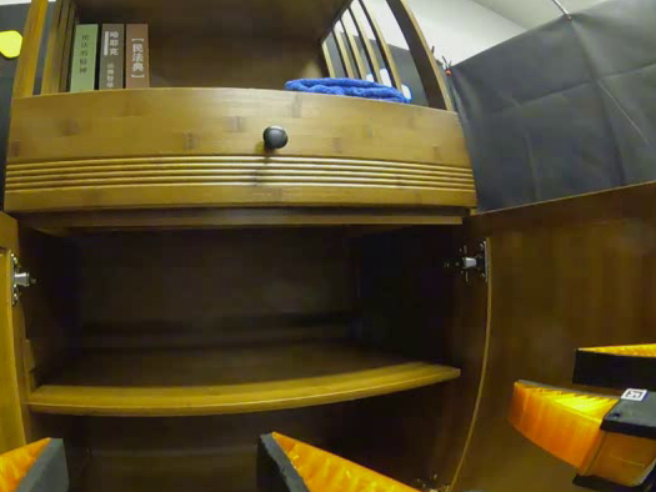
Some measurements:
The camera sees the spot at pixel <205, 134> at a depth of 398 mm.
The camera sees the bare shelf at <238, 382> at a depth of 470 mm.
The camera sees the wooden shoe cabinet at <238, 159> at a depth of 408 mm.
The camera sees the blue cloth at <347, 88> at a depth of 572 mm.
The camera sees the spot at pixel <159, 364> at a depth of 545 mm.
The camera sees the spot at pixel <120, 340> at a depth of 663 mm.
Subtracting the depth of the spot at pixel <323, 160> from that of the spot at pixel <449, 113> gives 78 mm.
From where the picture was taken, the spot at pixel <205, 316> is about 744 mm away.
